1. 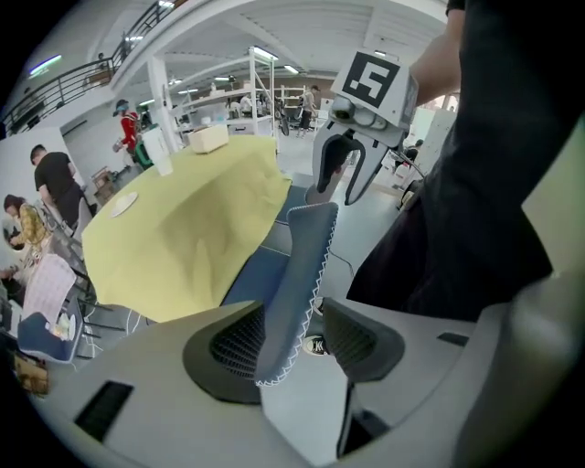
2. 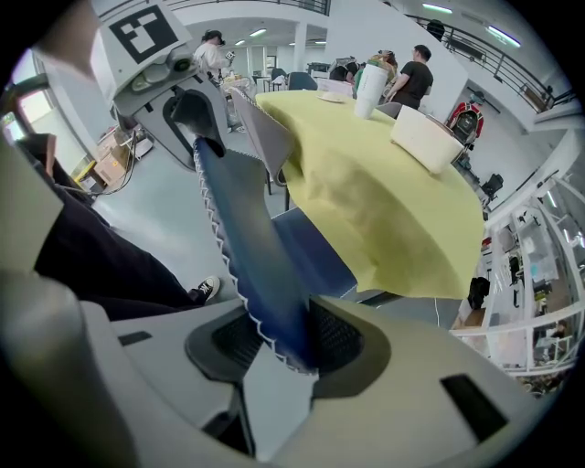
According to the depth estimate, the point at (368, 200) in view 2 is 0.292 m from the camera.
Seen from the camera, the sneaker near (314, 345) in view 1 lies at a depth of 0.674 m.
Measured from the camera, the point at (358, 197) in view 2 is 0.314 m away.
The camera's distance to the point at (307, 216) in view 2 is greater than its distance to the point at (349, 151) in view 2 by 0.218 m.
